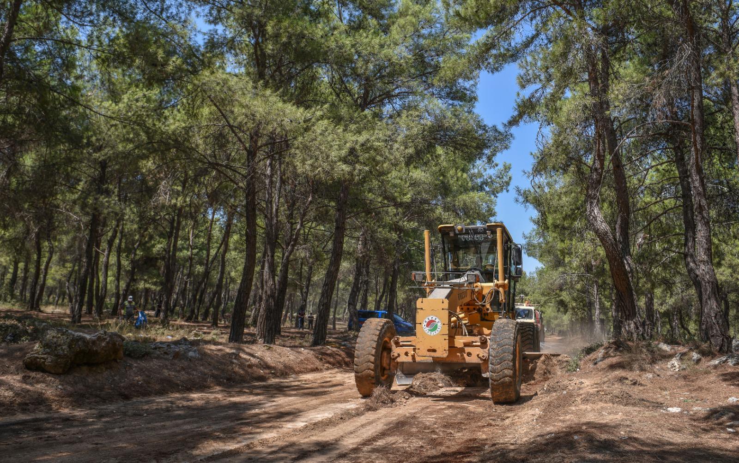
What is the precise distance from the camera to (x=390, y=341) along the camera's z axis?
9273 mm

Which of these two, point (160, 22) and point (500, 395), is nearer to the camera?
point (500, 395)

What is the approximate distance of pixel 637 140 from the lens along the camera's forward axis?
13805mm

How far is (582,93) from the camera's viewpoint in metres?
12.7

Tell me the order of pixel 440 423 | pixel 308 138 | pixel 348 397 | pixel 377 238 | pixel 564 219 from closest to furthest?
pixel 440 423 < pixel 348 397 < pixel 308 138 < pixel 564 219 < pixel 377 238

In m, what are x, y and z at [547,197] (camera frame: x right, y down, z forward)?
(4.97, -0.96, 14.26)

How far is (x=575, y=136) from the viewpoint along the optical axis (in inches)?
449

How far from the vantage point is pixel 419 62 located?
53.8ft

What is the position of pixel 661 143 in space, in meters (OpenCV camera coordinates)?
(8.25, -2.50, 14.38)

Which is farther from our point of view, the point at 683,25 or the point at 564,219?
the point at 564,219

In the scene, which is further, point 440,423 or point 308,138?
point 308,138

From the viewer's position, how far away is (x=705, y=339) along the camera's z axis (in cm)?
1184

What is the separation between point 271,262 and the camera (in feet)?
54.6

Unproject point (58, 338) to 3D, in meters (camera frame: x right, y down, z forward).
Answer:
(-5.38, 1.86, 8.82)

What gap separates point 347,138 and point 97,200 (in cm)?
972

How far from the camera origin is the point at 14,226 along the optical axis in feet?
52.2

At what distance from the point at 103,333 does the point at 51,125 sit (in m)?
5.24

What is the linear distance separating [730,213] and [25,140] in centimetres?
1777

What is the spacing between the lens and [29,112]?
1130 centimetres

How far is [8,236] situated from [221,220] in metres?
10.8

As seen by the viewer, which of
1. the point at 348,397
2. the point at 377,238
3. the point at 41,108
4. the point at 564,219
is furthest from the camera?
the point at 377,238

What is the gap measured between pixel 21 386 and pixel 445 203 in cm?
1457

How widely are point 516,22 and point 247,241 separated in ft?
29.8
